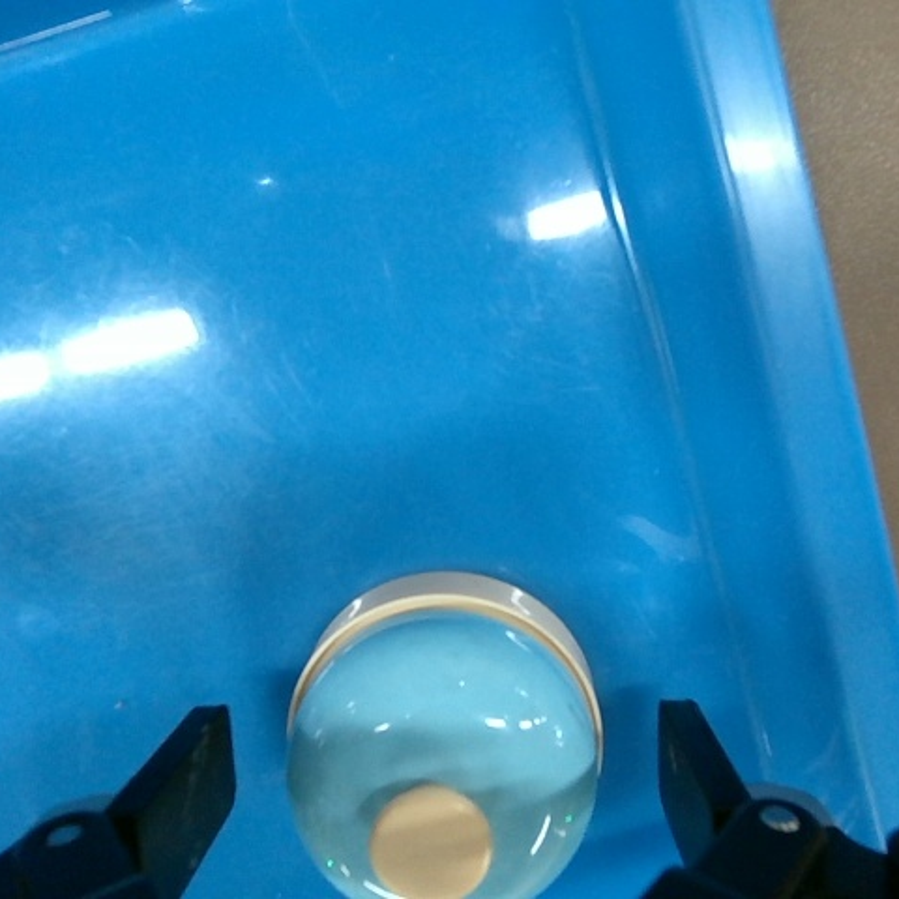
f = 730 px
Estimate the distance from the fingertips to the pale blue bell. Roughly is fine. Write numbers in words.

Four centimetres.

